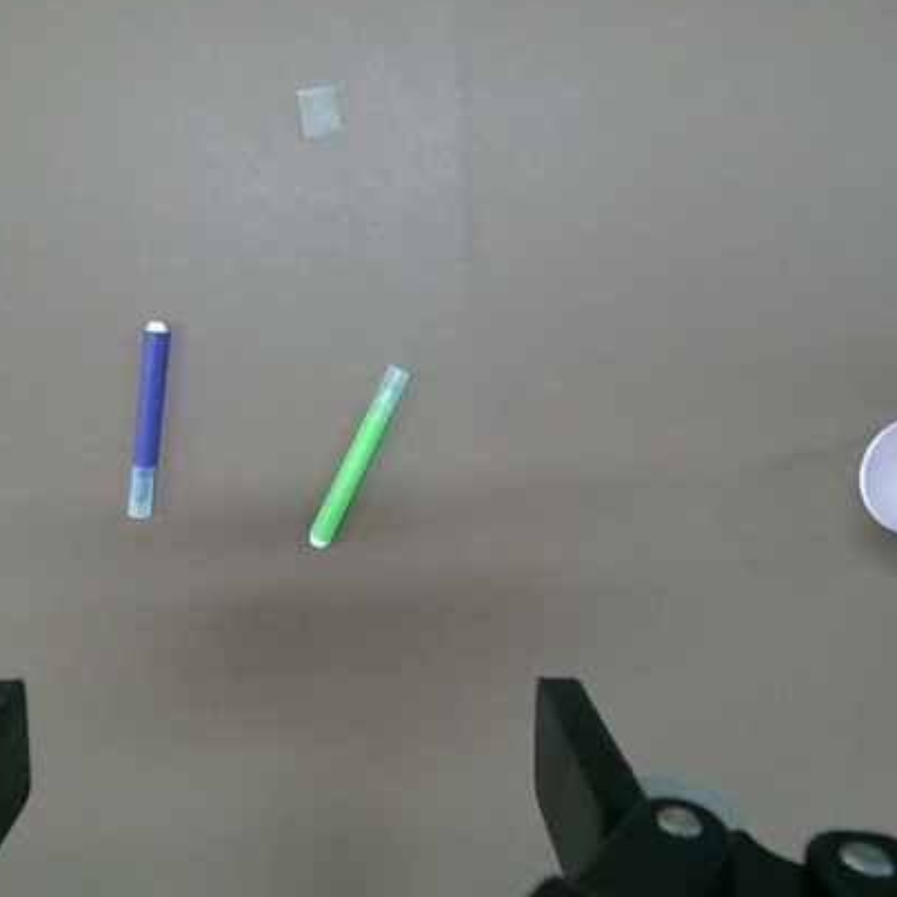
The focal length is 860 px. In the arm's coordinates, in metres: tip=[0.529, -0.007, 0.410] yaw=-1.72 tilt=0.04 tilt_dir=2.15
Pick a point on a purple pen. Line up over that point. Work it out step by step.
Purple pen: pixel (156, 336)
Going straight down, the gripper lands at: (340, 397)
Error right in the picture ≈ -0.120 m
Error up in the picture ≈ 0.044 m
Picture right, in the arm's axes = (cos(yaw), sin(yaw)) = (cos(-1.72), sin(-1.72)) = (-0.149, -0.989)
Picture up, in the arm's axes = (-sin(yaw), cos(yaw)) = (0.989, -0.149)
Move = error right × picture right + error up × picture up = -0.120 × (-0.149, -0.989) + 0.044 × (0.989, -0.149) = (0.061, 0.112) m
New position = tip + move = (0.529, -0.007) + (0.061, 0.112) = (0.590, 0.105) m
Length of the move = √(0.061² + 0.112²) = 0.128 m
Lined up already (within 0.02 m)? 0.128 ≥ 0.02, so no
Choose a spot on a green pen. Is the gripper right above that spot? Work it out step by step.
Green pen: pixel (363, 447)
Going straight down, the gripper lands at: (340, 397)
Error right in the picture ≈ 0.015 m
Error up in the picture ≈ -0.032 m
Picture right, in the arm's axes = (cos(yaw), sin(yaw)) = (cos(-1.72), sin(-1.72)) = (-0.149, -0.989)
Picture up, in the arm's axes = (-sin(yaw), cos(yaw)) = (0.989, -0.149)
Move = error right × picture right + error up × picture up = 0.015 × (-0.149, -0.989) + (-0.032) × (0.989, -0.149) = (-0.034, -0.010) m
New position = tip + move = (0.529, -0.007) + (-0.034, -0.010) = (0.495, -0.017) m
Length of the move = √((-0.034)² + (-0.010)²) = 0.035 m
Lined up (within 0.02 m)? 0.035 ≥ 0.02, so no
